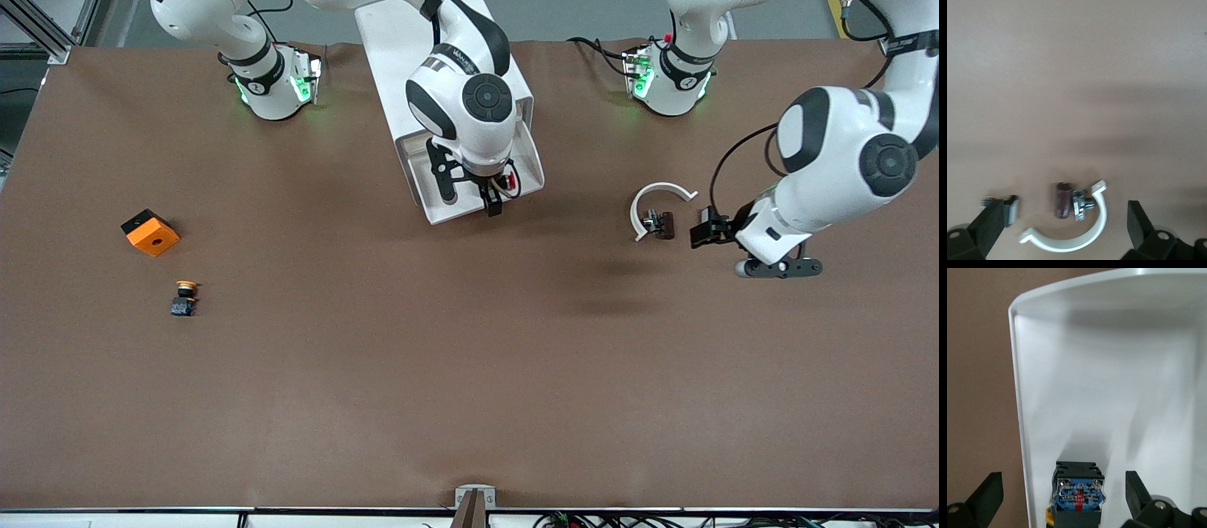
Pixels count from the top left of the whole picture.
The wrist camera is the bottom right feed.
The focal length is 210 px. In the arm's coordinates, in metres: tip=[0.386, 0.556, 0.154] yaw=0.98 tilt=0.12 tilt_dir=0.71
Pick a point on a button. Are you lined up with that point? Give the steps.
Button: at (1077, 496)
Where the gripper would land: (1063, 475)
Offset right in the picture ≈ 0.008 m
Offset up in the picture ≈ -0.004 m
Picture right, in the arm's axes = (cos(yaw), sin(yaw)) = (cos(0.98), sin(0.98)) = (0.557, 0.830)
Picture up, in the arm's axes = (-sin(yaw), cos(yaw)) = (-0.830, 0.557)
Move = offset right · picture right + offset up · picture up = 0.008 · (0.557, 0.830) + (-0.004) · (-0.830, 0.557) = (0.008, 0.004) m
Goal = tip + move = (0.386, 0.556) + (0.008, 0.004) = (0.394, 0.560) m
Distance to move = √(0.008² + 0.004²) = 0.009 m
Lined up (within 0.02 m)? 0.009 < 0.02, so yes
